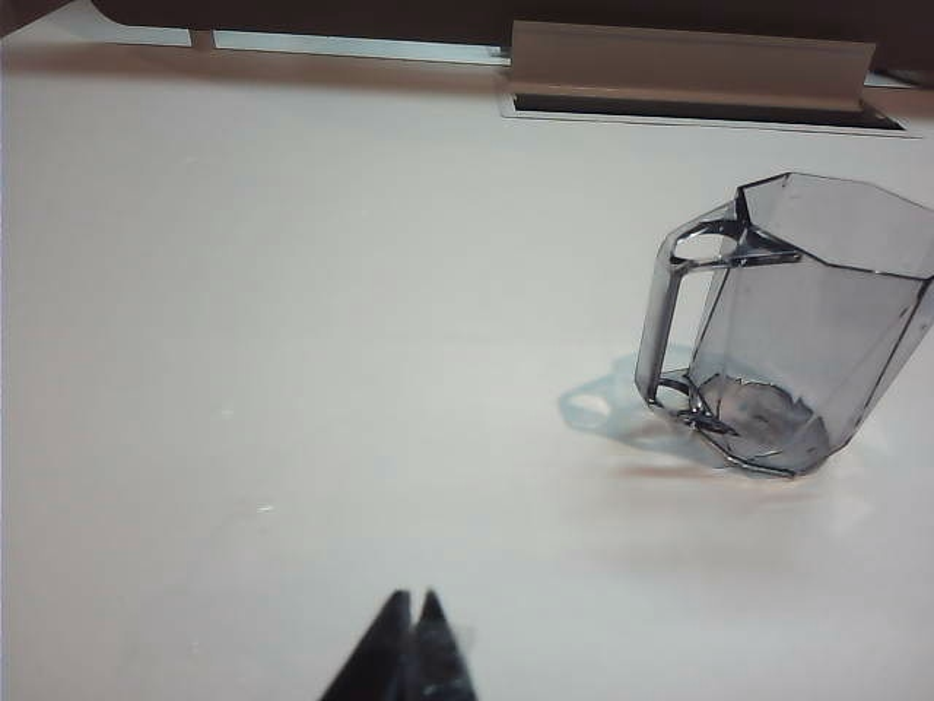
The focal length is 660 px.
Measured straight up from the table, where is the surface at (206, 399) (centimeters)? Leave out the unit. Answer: 0.0
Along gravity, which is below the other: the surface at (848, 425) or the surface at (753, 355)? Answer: surface at (848, 425)
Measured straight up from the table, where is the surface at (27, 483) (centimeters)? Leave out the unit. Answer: 0.0
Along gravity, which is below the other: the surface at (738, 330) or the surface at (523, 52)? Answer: surface at (523, 52)
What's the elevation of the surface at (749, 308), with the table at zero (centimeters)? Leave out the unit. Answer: 7.5
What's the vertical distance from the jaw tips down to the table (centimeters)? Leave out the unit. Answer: 11.8
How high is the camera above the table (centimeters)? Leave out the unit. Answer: 20.8
